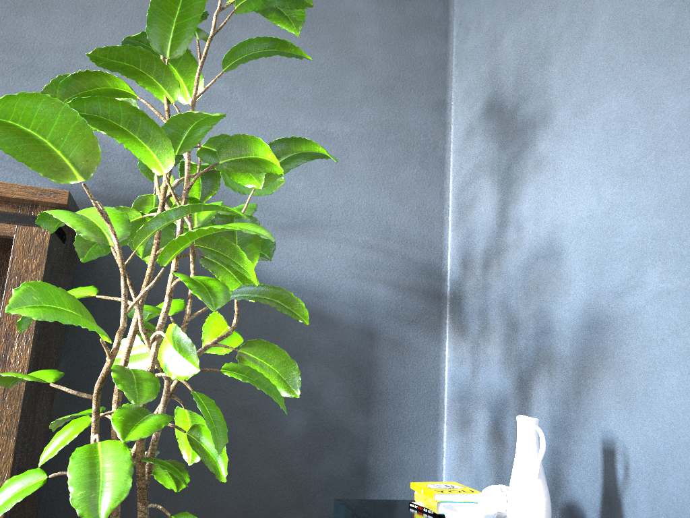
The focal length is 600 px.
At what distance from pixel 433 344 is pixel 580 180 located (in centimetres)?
92

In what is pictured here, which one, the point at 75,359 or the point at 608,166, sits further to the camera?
the point at 75,359

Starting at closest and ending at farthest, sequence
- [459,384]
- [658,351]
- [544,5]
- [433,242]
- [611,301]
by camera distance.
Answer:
[658,351], [611,301], [544,5], [459,384], [433,242]

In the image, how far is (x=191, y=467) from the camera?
6.55 ft

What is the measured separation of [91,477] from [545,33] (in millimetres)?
1750

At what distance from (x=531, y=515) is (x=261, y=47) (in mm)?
1245

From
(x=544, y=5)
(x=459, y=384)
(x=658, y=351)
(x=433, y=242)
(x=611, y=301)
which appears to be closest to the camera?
(x=658, y=351)

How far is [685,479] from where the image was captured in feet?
3.89

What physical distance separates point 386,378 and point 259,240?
0.87 metres

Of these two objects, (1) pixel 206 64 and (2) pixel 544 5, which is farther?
(1) pixel 206 64

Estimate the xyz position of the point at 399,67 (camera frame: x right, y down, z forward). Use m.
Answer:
(0.23, -0.84, 2.50)

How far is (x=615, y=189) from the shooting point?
148cm

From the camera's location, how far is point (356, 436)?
7.09 ft

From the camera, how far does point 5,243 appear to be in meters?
1.93

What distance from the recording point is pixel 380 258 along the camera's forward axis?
7.59 ft

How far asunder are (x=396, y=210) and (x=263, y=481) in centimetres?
112

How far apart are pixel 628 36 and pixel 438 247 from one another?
3.53 feet

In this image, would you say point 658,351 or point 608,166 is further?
point 608,166

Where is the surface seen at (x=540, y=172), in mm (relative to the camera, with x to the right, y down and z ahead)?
(595, -292, 1816)

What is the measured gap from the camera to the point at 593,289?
1519 mm

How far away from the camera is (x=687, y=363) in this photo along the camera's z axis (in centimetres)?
121

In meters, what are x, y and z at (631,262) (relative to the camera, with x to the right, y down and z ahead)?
(0.67, -0.02, 1.40)

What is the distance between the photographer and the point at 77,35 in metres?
2.16
